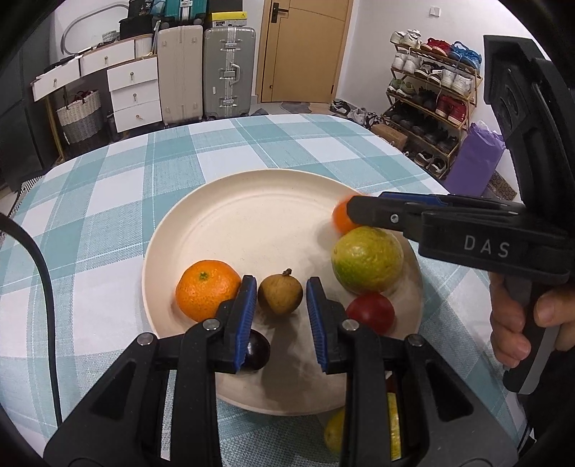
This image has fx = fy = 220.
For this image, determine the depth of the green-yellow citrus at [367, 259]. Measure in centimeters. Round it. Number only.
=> 14
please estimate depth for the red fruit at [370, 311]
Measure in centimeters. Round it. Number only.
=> 13
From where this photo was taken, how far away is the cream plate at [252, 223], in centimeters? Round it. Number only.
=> 21
